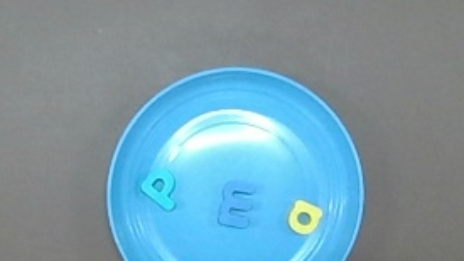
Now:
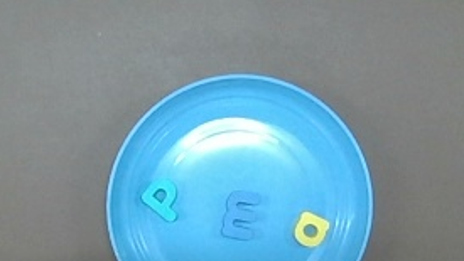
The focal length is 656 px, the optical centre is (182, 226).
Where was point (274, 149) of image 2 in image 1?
[268, 139]
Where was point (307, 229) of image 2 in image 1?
[301, 217]
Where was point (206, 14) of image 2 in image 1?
[202, 10]
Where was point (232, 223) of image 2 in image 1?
[228, 211]
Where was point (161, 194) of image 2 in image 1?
[159, 184]
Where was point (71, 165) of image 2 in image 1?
[73, 157]
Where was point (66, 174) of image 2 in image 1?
[68, 165]
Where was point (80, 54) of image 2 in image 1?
[81, 50]
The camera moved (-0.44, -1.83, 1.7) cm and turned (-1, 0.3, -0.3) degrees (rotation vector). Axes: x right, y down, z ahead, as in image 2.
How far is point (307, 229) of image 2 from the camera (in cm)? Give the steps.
Same point in image 1: (301, 217)
Lens distortion: small
With the camera's turn undone = (301, 217) rotated by (1, -0.3, 0.3) degrees = (298, 206)
Shift in y = 206 - 229 = -23 px
Pixels from centre = 206 - 226 = -20 px
Depth = (focal length * move down - pixels from centre * move ahead) / shift = (656 * (-1.83) - (-20) * 1.7) / (-23) = (-1200.48 - (-34)) / (-23) = -1166.48 / (-23) = 50.7 cm
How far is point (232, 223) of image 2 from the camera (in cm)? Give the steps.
Same point in image 1: (228, 211)
Lens distortion: small
With the camera's turn undone = (228, 211) rotated by (1, -0.3, 0.3) degrees = (225, 200)
Shift in y = 200 - 223 = -23 px
Pixels from centre = 200 - 226 = -26 px
Depth = (focal length * move down - pixels from centre * move ahead) / shift = (656 * (-1.83) - (-26) * 1.7) / (-23) = (-1200.48 - (-44.2)) / (-23) = -1156.28 / (-23) = 50.3 cm
